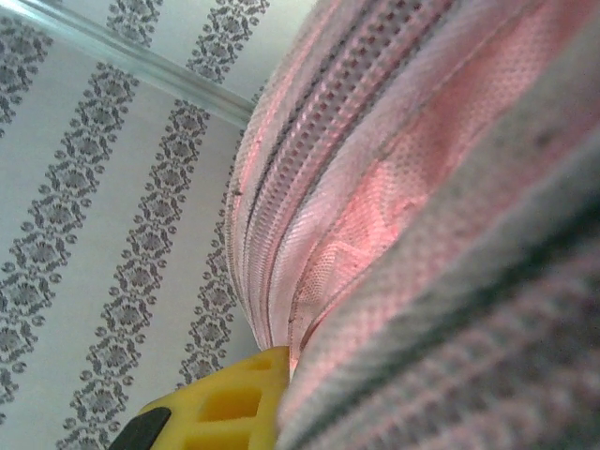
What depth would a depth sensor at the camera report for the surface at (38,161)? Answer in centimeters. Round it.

about 54 cm

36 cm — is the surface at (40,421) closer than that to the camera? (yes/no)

no

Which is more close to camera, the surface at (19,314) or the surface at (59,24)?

the surface at (19,314)

